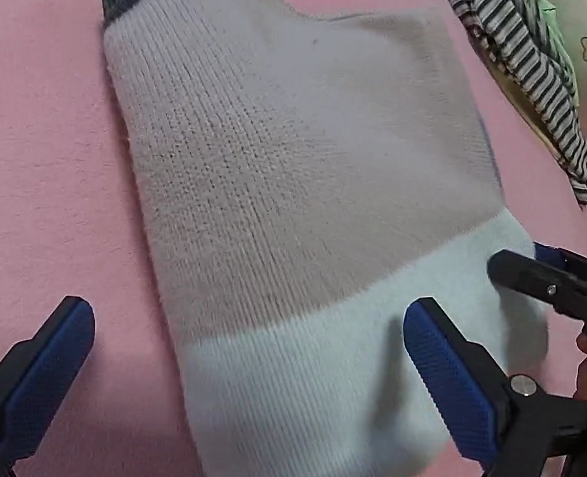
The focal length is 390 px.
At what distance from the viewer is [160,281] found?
0.134m

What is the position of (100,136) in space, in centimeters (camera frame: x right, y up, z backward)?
(-7.9, 4.1, -14.1)

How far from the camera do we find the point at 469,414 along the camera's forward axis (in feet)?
0.258

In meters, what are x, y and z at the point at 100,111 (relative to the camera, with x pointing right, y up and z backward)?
(-0.081, 0.052, -0.143)

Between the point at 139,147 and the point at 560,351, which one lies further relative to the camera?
the point at 560,351

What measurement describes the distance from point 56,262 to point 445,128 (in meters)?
0.197

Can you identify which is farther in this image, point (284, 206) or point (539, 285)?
point (539, 285)

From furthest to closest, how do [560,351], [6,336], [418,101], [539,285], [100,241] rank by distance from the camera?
[560,351], [418,101], [539,285], [100,241], [6,336]

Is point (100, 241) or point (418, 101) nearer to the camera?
point (100, 241)

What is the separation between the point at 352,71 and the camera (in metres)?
0.179

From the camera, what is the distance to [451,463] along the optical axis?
20.7 centimetres

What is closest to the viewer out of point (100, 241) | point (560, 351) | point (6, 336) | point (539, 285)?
point (6, 336)

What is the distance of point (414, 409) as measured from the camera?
0.444 ft

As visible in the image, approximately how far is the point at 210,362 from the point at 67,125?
0.108 m

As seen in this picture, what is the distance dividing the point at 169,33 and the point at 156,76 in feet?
0.067

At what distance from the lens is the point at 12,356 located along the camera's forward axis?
0.073 m

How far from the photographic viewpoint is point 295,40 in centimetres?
16.9

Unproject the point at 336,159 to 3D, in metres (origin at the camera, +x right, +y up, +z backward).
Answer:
(0.017, 0.030, -0.147)

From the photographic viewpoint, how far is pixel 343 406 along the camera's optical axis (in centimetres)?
12.2

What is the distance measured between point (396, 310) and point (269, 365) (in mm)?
54

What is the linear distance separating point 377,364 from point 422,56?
0.169 m

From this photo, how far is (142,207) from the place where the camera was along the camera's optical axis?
0.450 ft

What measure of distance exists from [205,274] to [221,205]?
24 millimetres
